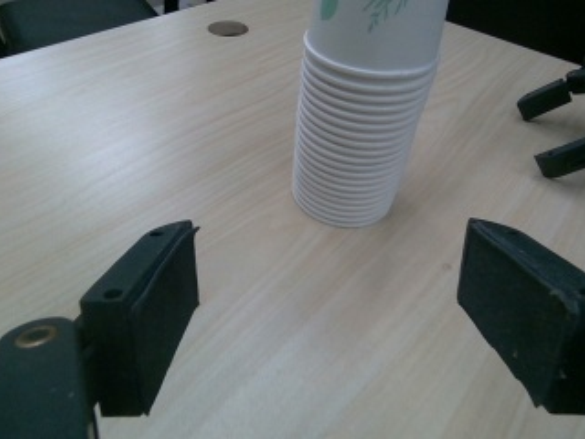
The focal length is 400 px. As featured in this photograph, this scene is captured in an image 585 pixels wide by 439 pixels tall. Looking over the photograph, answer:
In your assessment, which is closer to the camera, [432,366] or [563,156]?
[432,366]

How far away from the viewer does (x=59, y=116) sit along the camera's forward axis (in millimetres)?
331

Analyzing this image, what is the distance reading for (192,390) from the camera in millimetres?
186

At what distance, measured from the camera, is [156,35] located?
0.453 metres

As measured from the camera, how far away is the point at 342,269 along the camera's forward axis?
0.240 meters

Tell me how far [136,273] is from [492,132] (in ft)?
1.197

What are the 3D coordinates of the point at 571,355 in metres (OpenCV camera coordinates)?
(0.047, 0.023, 0.067)

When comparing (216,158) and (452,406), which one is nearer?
(452,406)

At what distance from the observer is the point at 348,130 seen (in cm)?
21.1

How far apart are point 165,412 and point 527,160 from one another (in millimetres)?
328

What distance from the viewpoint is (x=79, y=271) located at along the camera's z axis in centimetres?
22.6

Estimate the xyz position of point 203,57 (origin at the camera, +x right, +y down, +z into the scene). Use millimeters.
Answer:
(-95, -172, 422)

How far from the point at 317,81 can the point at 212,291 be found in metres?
0.127

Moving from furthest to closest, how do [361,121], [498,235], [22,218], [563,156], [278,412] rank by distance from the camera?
[563,156]
[22,218]
[361,121]
[278,412]
[498,235]

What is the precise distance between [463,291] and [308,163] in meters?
0.159

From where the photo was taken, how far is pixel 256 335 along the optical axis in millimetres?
207

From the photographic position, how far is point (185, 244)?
0.303 ft

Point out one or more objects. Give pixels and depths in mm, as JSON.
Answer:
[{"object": "cups", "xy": [366, 117], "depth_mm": 203}]
